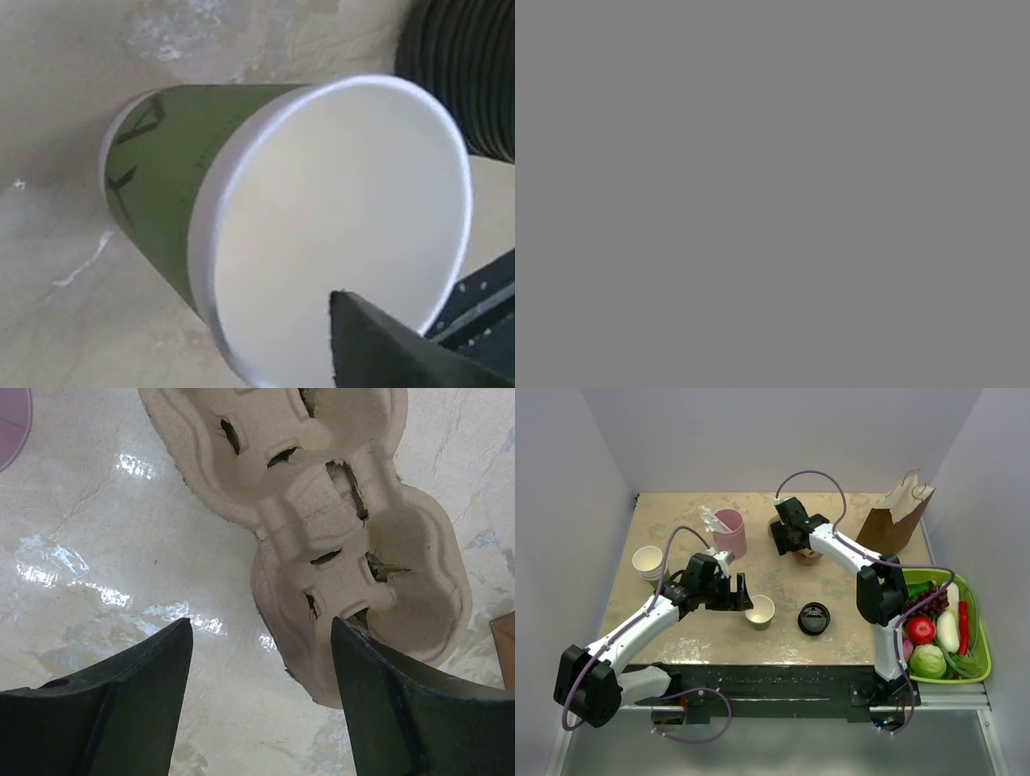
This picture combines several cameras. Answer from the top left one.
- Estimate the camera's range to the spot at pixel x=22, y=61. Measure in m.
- About 0.218 m
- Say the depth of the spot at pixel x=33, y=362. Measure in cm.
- About 24.7 cm
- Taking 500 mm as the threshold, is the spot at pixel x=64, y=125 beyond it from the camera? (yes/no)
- No
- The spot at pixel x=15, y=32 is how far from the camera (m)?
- About 0.214 m
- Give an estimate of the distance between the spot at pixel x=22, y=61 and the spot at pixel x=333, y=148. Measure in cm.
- About 11.1 cm
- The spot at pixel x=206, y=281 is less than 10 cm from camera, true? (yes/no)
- No
